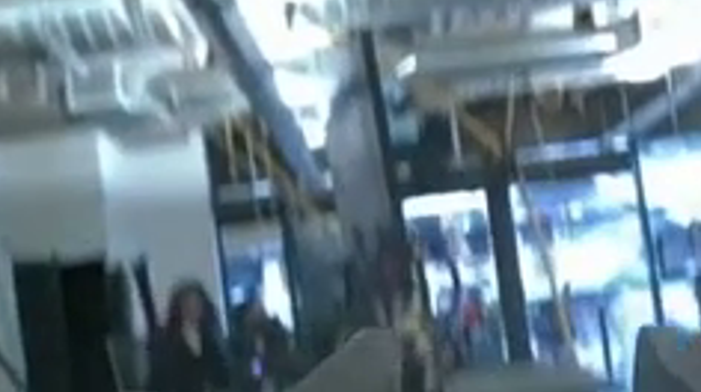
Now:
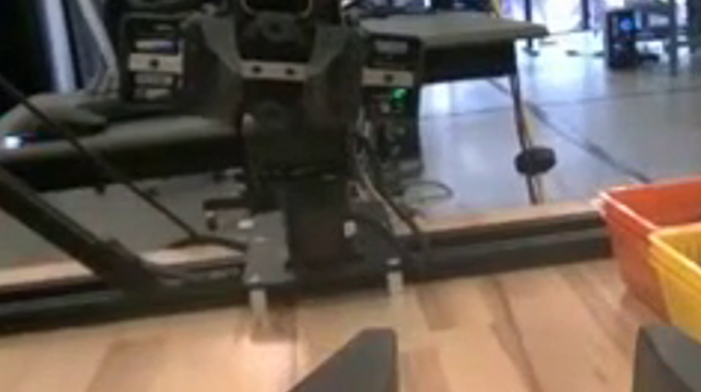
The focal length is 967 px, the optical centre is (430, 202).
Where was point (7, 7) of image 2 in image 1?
[100, 353]
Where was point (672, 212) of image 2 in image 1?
out of view
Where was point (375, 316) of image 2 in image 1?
out of view
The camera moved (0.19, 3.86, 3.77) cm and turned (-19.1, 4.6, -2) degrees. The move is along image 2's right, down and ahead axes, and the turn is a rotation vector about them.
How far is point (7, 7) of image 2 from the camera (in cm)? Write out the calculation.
Match in image 1: (100, 353)
Lens distortion: small
Without the rotation = (100, 353) rotated by (19.1, -4.6, 2) degrees = (8, 14)
Disparity in y = 14 - 7 = 7 px, too small to triangulate
Depth ≈ 505.4 cm
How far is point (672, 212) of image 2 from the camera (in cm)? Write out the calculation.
Match in image 1: out of view, so can't triangulate
Depth ≈ 72.2 cm
